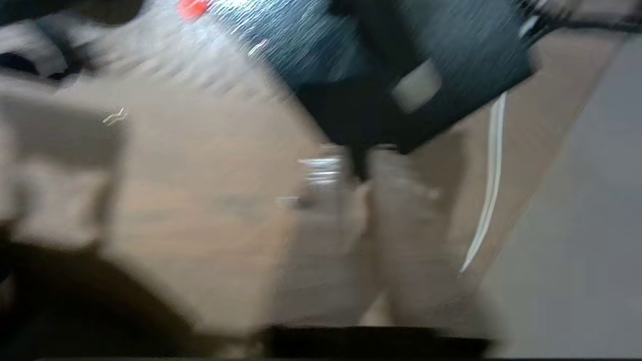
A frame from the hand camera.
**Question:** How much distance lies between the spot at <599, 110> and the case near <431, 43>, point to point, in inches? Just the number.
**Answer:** 11.4

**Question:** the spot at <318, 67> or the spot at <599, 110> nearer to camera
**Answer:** spot at <318, 67>

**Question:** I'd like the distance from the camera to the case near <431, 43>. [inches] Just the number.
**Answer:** 10.2

